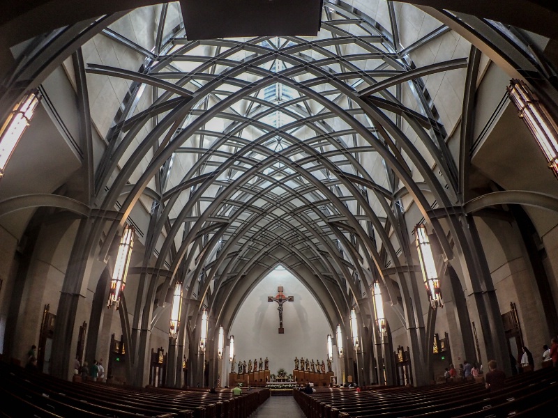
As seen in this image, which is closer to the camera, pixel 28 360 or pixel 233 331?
pixel 28 360

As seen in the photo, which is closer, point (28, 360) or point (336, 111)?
point (28, 360)

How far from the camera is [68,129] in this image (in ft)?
42.6

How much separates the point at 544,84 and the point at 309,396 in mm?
11357

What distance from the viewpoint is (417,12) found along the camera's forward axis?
1572cm

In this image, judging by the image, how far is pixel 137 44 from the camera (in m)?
16.3

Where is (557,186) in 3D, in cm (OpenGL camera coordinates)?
(879, 72, -1247)

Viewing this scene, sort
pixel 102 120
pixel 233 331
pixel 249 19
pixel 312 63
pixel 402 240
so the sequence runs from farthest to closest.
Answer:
pixel 233 331
pixel 402 240
pixel 312 63
pixel 102 120
pixel 249 19

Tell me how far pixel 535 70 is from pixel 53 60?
1145 centimetres

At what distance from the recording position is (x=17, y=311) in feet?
48.0

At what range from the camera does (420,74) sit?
14.2 meters

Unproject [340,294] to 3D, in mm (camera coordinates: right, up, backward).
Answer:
(6501, -9102, -42094)

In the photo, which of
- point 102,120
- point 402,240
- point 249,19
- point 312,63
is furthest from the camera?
point 402,240

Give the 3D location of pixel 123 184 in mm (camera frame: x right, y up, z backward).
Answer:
(-6327, 1009, -16109)

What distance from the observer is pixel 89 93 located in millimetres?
14516

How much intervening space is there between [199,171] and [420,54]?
1540 centimetres

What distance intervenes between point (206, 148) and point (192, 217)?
15.6 ft

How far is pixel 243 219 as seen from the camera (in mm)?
37031

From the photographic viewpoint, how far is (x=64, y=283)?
47.7 ft

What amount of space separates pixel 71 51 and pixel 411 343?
64.0 feet

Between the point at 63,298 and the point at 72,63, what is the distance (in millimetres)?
8176

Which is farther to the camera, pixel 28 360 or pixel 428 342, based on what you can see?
pixel 428 342

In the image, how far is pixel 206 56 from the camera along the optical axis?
19094 mm
